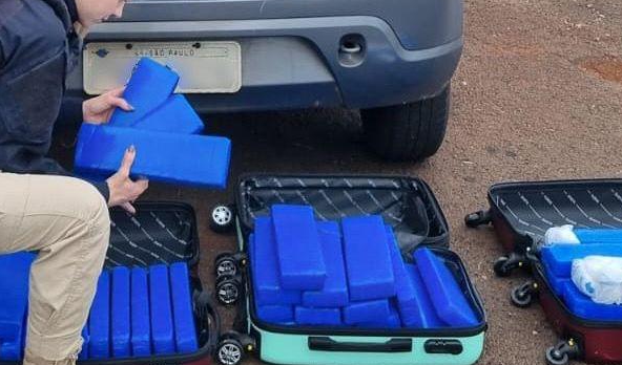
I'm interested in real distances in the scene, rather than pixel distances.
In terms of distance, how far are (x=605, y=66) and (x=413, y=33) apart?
6.92ft

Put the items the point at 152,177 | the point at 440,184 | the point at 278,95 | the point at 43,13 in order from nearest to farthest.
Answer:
the point at 43,13, the point at 152,177, the point at 278,95, the point at 440,184

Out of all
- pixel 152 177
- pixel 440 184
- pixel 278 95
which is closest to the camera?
pixel 152 177

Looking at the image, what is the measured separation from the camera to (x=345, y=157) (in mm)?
4107

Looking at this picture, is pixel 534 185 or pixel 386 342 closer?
pixel 386 342

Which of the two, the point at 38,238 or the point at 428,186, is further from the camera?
the point at 428,186

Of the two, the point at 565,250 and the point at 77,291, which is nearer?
the point at 77,291

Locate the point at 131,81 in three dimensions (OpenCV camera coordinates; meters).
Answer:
(-0.52, -0.29, 3.00)

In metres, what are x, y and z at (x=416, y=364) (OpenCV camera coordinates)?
(0.28, 0.49, 2.88)

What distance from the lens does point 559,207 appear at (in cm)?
368

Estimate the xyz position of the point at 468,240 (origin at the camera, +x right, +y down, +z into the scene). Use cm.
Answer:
(51, 19, 357)

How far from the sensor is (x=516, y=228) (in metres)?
3.41

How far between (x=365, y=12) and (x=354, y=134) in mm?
1101

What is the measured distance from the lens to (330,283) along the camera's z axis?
111 inches

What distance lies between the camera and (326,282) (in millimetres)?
2818

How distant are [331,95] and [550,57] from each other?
2.23m

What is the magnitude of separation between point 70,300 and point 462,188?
6.24ft

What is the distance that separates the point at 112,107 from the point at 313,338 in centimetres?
86

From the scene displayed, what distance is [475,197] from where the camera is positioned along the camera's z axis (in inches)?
152

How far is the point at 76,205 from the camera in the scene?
2.34 metres

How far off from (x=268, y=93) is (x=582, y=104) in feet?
6.34

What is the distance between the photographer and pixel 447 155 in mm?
4175

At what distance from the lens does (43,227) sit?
2.32 meters
